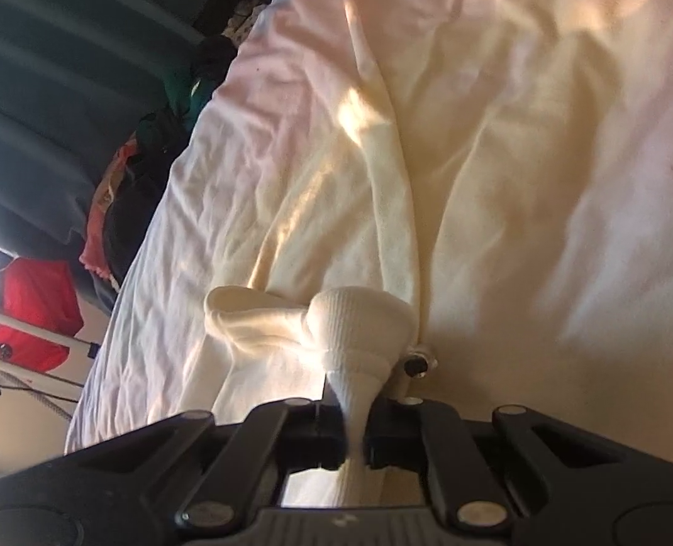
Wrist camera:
Operator: Quick one: pixel (358, 1) or pixel (228, 482), which is farther out from the camera?
Robot: Pixel (358, 1)
Operator: Of pixel (272, 158) and pixel (37, 409), which has the smaller depth?
Robot: Pixel (272, 158)
Operator: Say the depth of pixel (669, 485). Measure in cm.
Robot: 5.3 centimeters
Operator: Which one's further back, pixel (148, 113) or pixel (150, 488)?
Robot: Pixel (148, 113)
Operator: What's the spatial distance between pixel (37, 409) and pixel (150, 488)? Measure in cm.
Robot: 188.1 centimeters
Operator: distance from pixel (228, 482) to pixel (148, 113)? Measure in cm.
Robot: 153.1 centimeters
